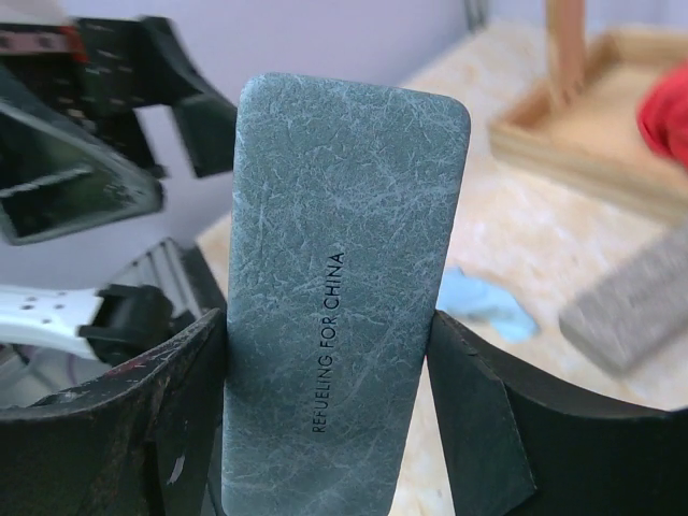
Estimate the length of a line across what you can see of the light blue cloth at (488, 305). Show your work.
Actual span ≈ 3.8 cm
Edges: (482, 320), (498, 286)
Span in pixels = √((498 - 482)² + (320 - 286)²) = 38 px
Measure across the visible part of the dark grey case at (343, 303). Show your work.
Actual span ≈ 6.3 cm
Edges: (229, 291), (432, 314)
Span in pixels = √((432 - 229)² + (314 - 291)²) = 204 px
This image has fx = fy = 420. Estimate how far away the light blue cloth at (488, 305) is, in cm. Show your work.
Depth = focal length · actual span / span in pixels = 420 · 3.8 / 38 = 42.0 cm
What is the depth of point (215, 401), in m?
0.117
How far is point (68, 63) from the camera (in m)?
0.230
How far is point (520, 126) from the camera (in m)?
0.547
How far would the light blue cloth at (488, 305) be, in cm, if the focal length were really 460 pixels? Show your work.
Depth = focal length · actual span / span in pixels = 460 · 3.8 / 38 = 46.0 cm
